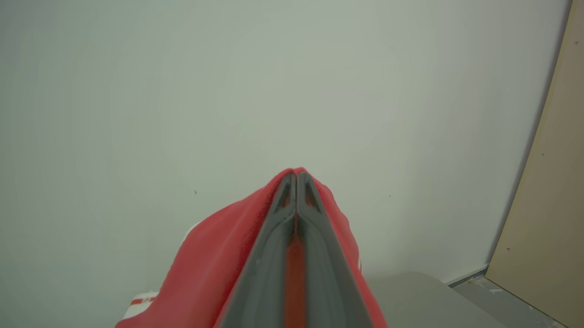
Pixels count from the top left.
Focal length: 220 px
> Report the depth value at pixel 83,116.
about 14.5 inches
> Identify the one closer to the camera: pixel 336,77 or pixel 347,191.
pixel 336,77
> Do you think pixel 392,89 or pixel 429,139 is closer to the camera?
pixel 392,89
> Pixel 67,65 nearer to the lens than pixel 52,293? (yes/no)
yes
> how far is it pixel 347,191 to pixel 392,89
about 12.2 inches
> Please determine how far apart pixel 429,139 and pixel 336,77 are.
about 15.9 inches
